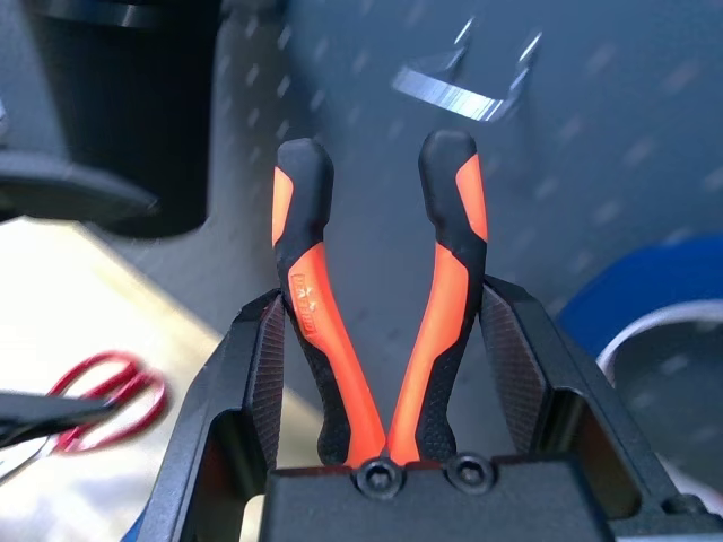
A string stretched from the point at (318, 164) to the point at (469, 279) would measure fifty-four millimetres.
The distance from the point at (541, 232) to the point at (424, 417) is one hundred thirty-four millimetres.
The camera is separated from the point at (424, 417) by one hundred nineteen millimetres.
